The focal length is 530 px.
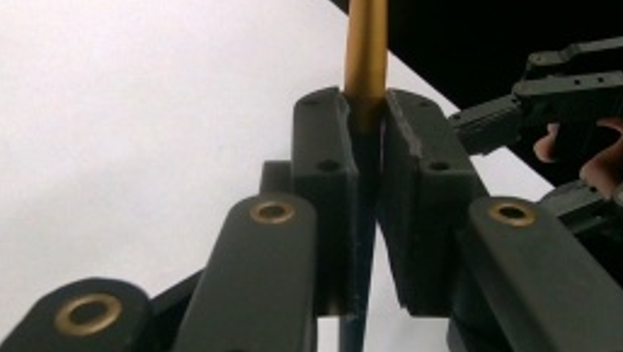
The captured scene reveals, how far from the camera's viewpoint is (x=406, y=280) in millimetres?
88

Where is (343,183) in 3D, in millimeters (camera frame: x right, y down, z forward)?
(5, 1, 82)

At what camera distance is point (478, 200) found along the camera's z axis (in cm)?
7.9

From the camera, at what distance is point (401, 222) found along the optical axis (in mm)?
91

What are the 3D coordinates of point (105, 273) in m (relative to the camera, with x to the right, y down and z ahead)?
(-0.086, 0.041, 0.223)

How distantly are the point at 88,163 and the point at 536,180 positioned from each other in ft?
1.383

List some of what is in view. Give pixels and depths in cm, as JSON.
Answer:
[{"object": "thin pen-like stick", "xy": [369, 3], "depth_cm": 10.2}]

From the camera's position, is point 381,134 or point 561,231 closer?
point 561,231

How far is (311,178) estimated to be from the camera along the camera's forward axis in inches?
3.23

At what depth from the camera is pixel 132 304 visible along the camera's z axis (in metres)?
0.062

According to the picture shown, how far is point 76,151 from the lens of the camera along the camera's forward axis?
0.853ft

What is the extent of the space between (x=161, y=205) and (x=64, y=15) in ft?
0.499

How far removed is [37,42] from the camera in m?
0.300

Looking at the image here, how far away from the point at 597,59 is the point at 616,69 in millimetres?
11

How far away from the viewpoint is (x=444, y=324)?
0.993 ft

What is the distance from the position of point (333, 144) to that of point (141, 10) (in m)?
0.329

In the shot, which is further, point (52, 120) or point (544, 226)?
point (52, 120)

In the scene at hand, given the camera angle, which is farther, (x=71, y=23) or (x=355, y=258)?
(x=71, y=23)
